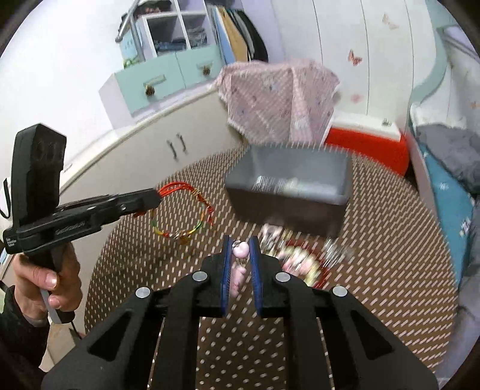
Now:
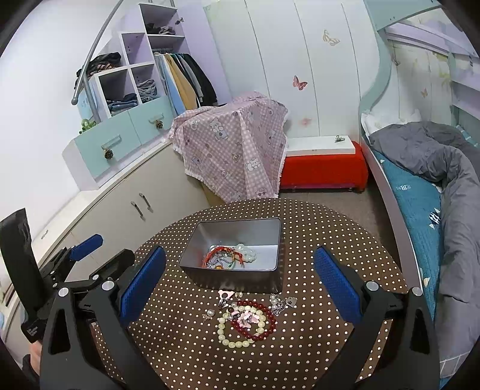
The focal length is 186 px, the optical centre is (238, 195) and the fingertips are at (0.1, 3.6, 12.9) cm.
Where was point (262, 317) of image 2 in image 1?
[315, 264]
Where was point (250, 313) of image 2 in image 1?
[301, 257]
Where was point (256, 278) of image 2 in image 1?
[311, 216]
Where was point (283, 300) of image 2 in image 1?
[339, 247]
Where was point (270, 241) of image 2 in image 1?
[331, 179]
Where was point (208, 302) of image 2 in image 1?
[248, 237]
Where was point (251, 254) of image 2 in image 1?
[308, 188]
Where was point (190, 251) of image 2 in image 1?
[240, 172]
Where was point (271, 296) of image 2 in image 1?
[326, 240]
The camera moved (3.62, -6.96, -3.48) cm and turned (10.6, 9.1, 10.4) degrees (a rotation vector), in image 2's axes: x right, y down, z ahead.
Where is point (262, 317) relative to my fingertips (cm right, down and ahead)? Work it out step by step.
Same point in image 1: (315, 264)
Lens distortion: too large to triangulate
Depth by eye ≈ 20.6 cm
Right of the camera ≈ 3.2 cm
Down from the camera ≈ 16.1 cm
From the fingertips = (right, down, depth) - fingertips = (3.2, 16.1, 20.6) - (0.1, 3.6, 12.9) = (3.1, 12.5, 7.7) cm
Between the fingers? no
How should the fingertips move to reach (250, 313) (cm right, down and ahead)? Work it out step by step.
Same point in image 1: (301, 257)
Lens distortion: too large to triangulate
Depth by eye ≈ 21.1 cm
Right of the camera ≈ 1.6 cm
Down from the camera ≈ 15.7 cm
From the fingertips = (right, down, depth) - fingertips = (1.6, 15.7, 21.1) - (0.1, 3.6, 12.9) = (1.5, 12.1, 8.2) cm
Between the fingers? no
